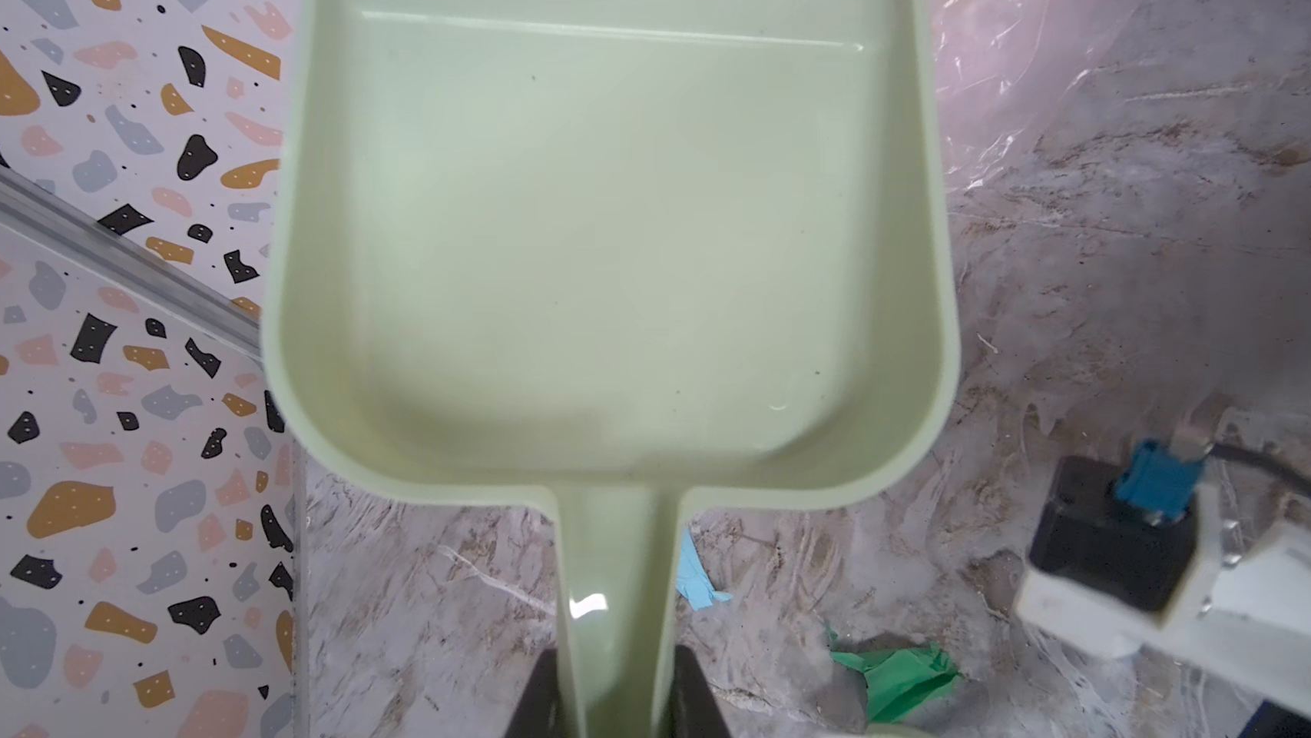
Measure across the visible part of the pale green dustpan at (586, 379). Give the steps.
Actual span: about 11.3 cm
Opposite edges: (262, 351), (949, 412)
Span in the image = sqrt((949 - 262)^2 + (412 - 351)^2) = 690 px
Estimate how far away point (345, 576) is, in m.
0.494
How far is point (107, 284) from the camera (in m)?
0.527
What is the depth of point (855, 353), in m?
0.109
